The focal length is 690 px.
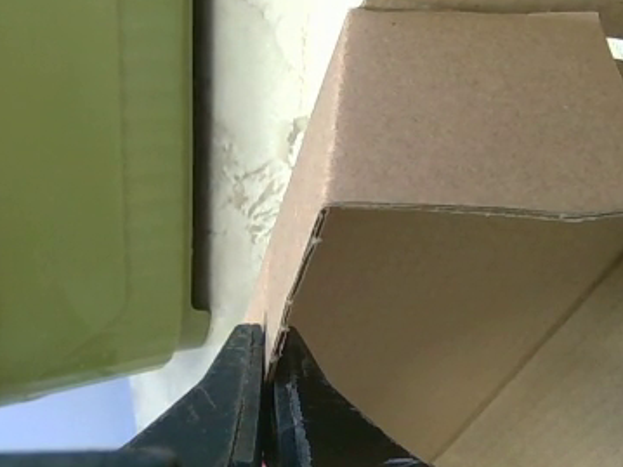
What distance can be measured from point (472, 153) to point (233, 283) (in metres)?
0.35

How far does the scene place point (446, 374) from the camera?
0.638ft

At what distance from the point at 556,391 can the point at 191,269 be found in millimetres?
342

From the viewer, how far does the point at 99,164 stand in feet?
1.29

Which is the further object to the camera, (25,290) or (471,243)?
(25,290)

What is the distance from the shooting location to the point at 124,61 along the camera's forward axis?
38.7 cm

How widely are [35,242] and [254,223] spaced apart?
0.413ft

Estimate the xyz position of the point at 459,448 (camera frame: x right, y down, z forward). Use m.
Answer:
(0.049, 0.072, 0.229)

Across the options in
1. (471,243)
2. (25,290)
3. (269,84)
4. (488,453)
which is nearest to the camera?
(471,243)

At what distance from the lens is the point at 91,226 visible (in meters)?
0.40

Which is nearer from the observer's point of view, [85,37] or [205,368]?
[85,37]

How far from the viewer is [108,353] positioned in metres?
0.43

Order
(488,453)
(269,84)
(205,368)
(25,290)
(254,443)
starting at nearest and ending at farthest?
1. (254,443)
2. (488,453)
3. (269,84)
4. (25,290)
5. (205,368)

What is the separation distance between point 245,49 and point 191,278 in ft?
0.61

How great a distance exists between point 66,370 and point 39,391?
0.075 ft

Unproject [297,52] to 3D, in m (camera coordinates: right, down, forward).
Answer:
(-0.007, -0.086, 0.331)

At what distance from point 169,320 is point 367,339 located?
0.985 ft

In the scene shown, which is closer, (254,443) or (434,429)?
(254,443)

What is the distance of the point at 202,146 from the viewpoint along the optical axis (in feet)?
1.50

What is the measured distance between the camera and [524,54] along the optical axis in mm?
103

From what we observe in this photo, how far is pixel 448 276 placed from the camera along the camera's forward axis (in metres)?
0.16

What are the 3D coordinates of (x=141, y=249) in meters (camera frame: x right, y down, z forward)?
(-0.107, 0.010, 0.423)

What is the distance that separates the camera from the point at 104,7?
374mm
